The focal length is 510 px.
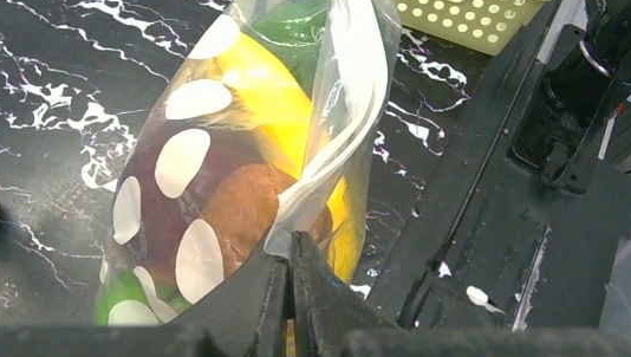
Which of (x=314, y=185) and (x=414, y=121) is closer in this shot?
(x=314, y=185)

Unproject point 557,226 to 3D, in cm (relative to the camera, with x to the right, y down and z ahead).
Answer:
(19.0, 3.8, 40.8)

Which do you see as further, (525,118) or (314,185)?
(525,118)

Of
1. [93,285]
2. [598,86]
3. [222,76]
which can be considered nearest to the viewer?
[222,76]

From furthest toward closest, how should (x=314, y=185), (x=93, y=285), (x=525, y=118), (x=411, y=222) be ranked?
(x=525, y=118) > (x=411, y=222) > (x=93, y=285) > (x=314, y=185)

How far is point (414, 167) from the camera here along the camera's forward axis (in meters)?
0.412

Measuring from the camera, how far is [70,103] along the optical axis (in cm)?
37.9

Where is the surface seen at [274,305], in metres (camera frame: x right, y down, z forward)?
(-0.007, 0.022, 0.090)

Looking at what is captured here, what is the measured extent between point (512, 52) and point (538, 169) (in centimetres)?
13.5

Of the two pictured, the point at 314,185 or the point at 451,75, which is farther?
the point at 451,75

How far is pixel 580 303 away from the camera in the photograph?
1.232 ft

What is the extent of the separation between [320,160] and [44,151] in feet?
0.925

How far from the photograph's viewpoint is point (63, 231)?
32.9 centimetres

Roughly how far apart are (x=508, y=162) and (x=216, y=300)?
392 mm

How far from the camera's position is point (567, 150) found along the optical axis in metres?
0.441

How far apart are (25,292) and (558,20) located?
1.794 ft

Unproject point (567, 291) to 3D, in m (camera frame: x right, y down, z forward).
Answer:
(0.185, 0.083, 0.379)

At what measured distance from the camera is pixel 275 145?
0.531 ft

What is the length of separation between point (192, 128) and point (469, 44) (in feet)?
1.267

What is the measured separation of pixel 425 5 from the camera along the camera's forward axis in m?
0.461

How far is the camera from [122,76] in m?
0.400

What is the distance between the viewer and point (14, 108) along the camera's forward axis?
367 mm

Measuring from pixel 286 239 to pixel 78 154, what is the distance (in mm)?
281
